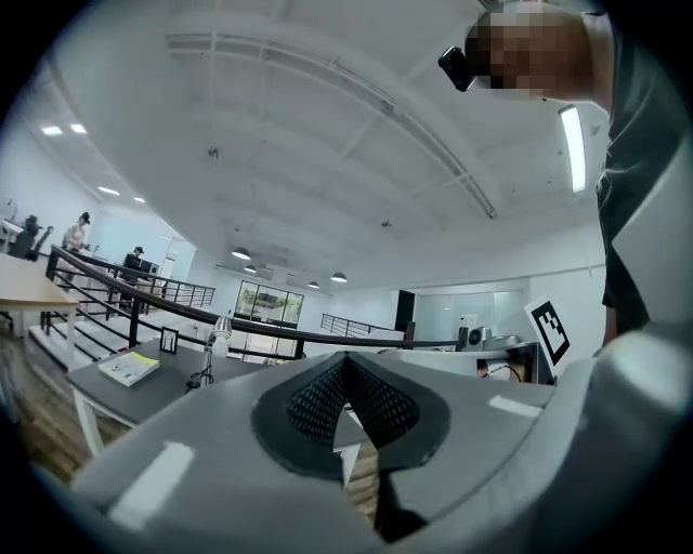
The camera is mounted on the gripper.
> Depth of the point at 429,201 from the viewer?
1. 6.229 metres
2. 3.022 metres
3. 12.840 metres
2. 3.022 metres
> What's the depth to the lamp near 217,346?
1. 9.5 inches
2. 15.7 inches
2. 15.7 inches
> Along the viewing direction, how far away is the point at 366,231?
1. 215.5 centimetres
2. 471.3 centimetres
2. 471.3 centimetres
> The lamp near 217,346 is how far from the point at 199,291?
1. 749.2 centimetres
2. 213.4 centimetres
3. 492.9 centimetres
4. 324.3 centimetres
1. 749.2 centimetres
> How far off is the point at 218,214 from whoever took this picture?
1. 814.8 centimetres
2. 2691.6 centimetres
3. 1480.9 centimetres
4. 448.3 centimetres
4. 448.3 centimetres
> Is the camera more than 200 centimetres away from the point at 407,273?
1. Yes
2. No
1. Yes
